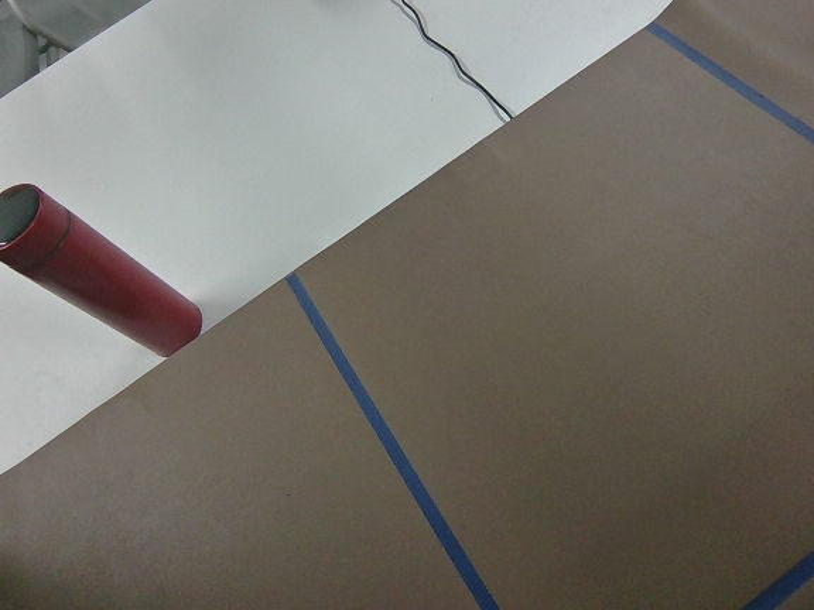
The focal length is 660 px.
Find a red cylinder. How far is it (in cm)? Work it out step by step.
Position in the image: (48, 243)
Endpoints: (71, 302), (113, 245)
Span in the image = sqrt((113 - 71)**2 + (302 - 245)**2) = 71 px
Physical span ~ 6.3 cm
Depth = focal length * physical span / span in the image = 660 * 6.3 / 71 = 58.6 cm
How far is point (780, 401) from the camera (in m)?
0.43
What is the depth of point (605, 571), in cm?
40.4
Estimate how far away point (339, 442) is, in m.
0.49
